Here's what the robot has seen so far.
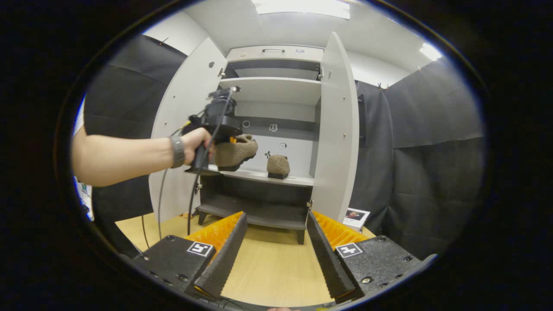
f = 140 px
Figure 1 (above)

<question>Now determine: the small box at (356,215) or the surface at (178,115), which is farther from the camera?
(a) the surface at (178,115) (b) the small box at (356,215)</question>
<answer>(b)</answer>
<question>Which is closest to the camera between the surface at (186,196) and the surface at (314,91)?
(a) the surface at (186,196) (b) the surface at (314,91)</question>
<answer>(a)</answer>
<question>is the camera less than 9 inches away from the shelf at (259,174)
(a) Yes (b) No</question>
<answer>(b)</answer>
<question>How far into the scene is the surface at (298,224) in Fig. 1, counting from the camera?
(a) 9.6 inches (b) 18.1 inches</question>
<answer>(b)</answer>
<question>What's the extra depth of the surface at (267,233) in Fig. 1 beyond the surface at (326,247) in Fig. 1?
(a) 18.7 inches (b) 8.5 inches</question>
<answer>(a)</answer>
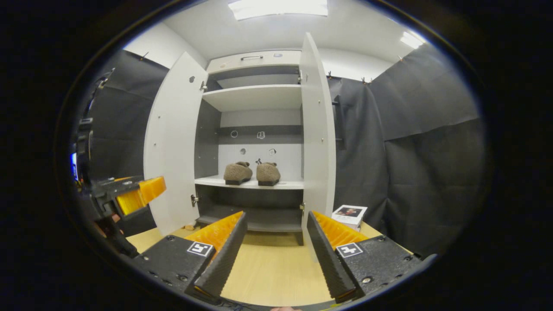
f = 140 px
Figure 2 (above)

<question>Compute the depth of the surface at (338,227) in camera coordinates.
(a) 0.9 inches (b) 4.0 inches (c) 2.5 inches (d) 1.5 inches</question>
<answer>(b)</answer>
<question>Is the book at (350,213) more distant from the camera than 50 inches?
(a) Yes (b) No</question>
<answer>(b)</answer>
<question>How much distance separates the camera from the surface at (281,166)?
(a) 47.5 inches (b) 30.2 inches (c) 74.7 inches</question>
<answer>(b)</answer>
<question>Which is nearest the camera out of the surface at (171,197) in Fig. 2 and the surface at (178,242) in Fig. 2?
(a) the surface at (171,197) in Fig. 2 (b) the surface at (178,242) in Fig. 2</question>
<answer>(b)</answer>
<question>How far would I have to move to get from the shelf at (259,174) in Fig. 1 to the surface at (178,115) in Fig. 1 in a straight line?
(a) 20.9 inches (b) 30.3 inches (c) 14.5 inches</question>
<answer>(c)</answer>
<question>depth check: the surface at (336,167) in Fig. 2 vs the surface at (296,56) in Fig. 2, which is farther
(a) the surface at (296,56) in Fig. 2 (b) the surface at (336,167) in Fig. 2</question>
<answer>(b)</answer>
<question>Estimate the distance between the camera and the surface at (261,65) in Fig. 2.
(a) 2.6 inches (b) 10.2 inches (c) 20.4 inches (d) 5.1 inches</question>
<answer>(c)</answer>
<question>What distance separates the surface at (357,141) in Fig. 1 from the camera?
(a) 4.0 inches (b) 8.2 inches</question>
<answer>(b)</answer>
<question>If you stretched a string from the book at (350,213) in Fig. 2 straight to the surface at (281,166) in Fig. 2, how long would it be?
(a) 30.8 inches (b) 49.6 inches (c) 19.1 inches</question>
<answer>(c)</answer>
